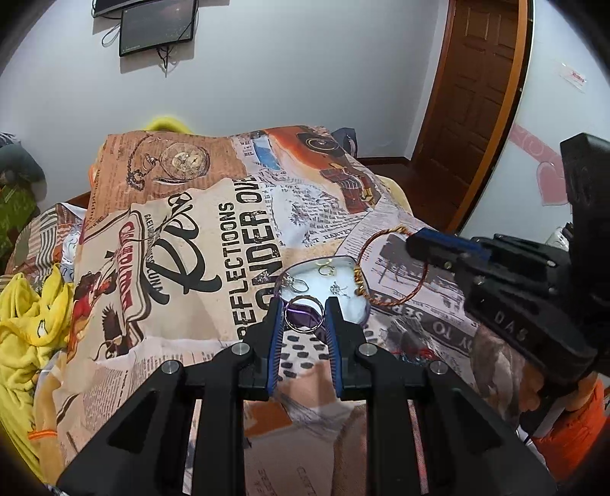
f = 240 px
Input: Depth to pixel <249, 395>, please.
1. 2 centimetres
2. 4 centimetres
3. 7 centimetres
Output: 3
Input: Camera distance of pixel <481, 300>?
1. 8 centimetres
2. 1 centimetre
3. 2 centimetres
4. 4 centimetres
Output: 1
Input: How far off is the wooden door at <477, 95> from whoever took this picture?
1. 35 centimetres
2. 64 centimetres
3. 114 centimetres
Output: 3
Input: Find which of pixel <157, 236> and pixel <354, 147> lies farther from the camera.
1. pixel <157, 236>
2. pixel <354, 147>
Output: 2
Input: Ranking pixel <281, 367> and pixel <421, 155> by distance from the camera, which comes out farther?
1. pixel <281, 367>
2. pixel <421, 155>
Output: 2
